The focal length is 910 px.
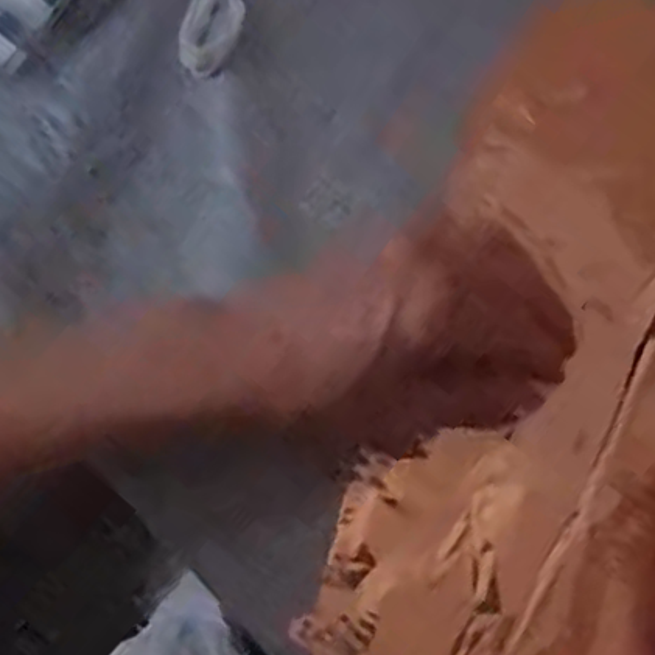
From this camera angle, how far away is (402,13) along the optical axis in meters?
0.493

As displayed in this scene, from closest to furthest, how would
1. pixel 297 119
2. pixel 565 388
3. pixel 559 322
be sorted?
1. pixel 559 322
2. pixel 565 388
3. pixel 297 119

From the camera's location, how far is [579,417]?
41.2 centimetres

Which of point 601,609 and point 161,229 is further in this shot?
point 161,229

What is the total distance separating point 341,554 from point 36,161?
233mm

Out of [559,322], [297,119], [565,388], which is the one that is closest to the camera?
[559,322]

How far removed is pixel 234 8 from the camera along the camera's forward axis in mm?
466

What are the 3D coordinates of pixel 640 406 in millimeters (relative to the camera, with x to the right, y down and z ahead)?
(141, 36, 412)

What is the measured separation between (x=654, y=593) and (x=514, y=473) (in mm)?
79

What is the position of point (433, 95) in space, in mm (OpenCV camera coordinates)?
(55, -120, 484)

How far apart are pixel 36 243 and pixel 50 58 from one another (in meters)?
0.096

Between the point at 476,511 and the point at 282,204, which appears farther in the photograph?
the point at 282,204

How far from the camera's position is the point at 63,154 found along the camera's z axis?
1.444ft

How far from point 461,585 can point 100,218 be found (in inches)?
9.27

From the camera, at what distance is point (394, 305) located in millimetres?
332

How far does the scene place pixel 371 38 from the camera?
48.6 centimetres

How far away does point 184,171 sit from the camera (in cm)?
44.8

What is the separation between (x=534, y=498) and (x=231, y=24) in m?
0.273

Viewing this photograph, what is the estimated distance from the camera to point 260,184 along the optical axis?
449 mm

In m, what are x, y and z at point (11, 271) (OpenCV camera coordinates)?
(-0.143, -0.025, 0.416)

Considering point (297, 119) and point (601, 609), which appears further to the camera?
point (297, 119)

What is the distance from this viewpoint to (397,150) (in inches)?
18.31

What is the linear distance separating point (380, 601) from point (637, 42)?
308mm
